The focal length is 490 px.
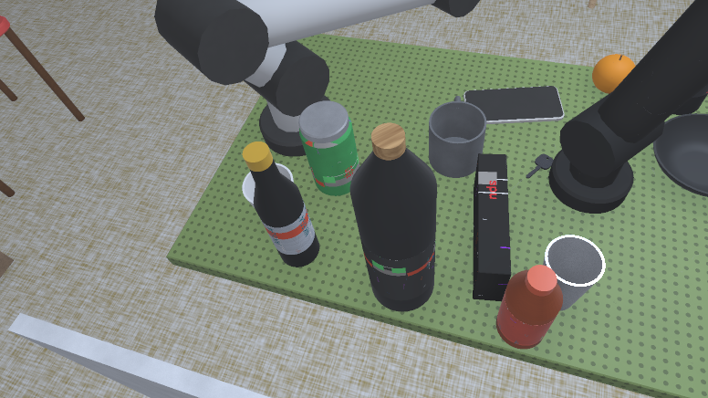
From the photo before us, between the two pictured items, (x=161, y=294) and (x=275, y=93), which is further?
(x=161, y=294)

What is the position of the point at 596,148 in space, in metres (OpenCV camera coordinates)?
(0.305, -0.064, 0.611)

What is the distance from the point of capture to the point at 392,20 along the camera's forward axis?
207.9cm

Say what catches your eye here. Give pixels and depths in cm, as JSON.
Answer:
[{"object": "jar", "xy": [329, 146], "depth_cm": 67.4}, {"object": "box", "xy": [491, 228], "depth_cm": 62.0}, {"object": "mug", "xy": [456, 128], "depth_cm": 79.4}, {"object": "key", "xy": [541, 164], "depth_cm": 76.1}]

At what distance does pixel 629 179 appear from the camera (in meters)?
0.69

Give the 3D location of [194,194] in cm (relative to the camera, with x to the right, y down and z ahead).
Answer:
(-54.4, -1.5, 168.6)

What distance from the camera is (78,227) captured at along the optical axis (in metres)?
1.67

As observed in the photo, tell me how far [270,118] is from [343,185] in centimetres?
19.6

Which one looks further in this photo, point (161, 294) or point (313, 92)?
point (161, 294)

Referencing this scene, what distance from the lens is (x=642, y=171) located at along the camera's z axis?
2.417 feet

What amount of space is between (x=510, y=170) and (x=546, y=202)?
76 millimetres

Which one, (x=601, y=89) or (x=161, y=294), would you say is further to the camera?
(x=161, y=294)

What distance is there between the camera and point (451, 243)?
0.71 meters

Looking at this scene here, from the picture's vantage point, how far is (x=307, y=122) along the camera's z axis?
678 millimetres

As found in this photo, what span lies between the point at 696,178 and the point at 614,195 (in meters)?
0.15

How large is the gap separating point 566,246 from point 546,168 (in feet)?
0.64

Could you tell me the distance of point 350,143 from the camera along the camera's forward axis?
699 mm

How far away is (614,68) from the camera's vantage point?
78.3 cm
